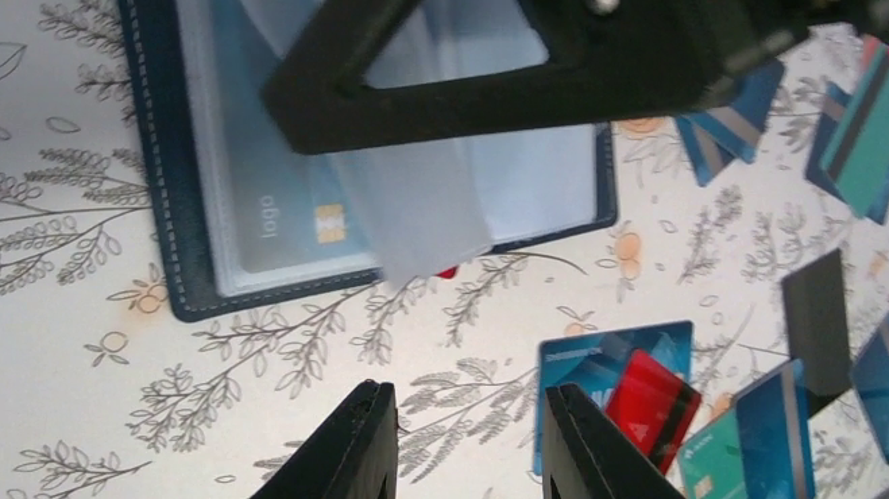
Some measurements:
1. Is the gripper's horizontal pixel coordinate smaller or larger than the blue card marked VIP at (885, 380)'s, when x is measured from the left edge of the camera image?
Smaller.
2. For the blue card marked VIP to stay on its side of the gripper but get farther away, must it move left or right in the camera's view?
Right.
